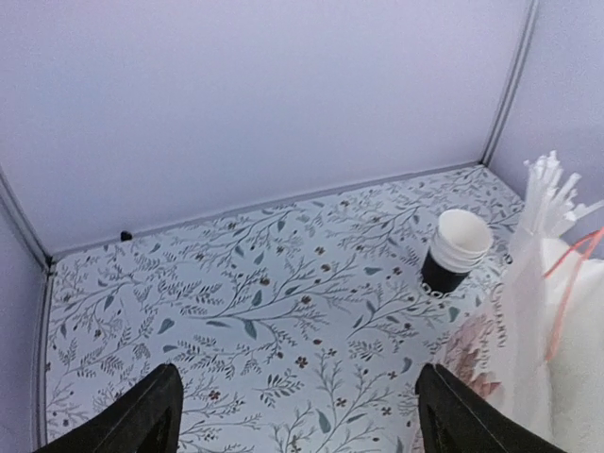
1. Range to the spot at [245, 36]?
Approx. 0.439 metres.
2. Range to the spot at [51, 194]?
Approx. 0.465 metres.
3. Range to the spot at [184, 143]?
Approx. 0.522 metres.
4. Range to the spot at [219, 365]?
Approx. 0.405 metres.
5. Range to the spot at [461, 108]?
Approx. 0.711 metres.
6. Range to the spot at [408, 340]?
Approx. 0.444 metres.
